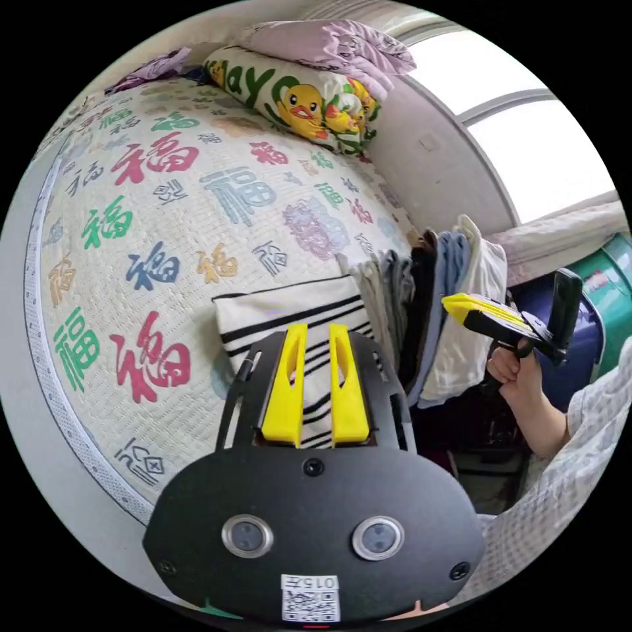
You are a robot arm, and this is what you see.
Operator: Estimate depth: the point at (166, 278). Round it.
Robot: 23 cm
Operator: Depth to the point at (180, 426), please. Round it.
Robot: 19 cm
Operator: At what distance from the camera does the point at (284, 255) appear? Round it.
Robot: 36 cm
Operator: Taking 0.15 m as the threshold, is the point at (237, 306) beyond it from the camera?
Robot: Yes
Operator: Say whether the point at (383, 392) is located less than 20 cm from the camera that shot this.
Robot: Yes
